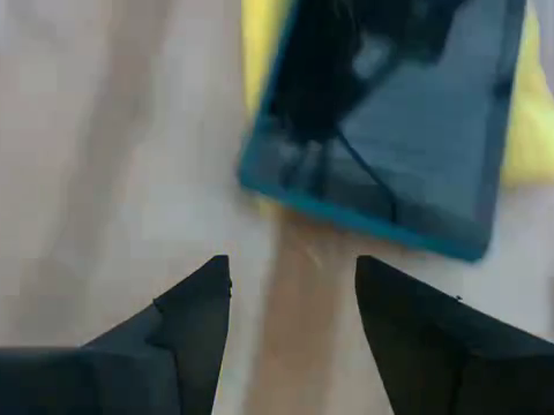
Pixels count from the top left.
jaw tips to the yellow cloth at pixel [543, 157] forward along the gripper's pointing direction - 8.3 centimetres.
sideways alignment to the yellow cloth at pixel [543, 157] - 12.7 centimetres to the right.
